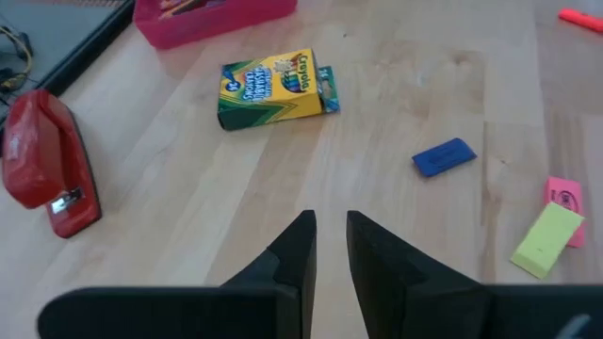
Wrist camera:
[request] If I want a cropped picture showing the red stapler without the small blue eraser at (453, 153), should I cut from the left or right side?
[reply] right
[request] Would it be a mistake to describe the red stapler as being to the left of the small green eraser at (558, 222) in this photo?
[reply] no
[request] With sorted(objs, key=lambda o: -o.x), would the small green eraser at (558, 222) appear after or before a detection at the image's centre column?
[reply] before
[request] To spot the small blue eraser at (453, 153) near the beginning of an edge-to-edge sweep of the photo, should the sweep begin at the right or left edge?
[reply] right
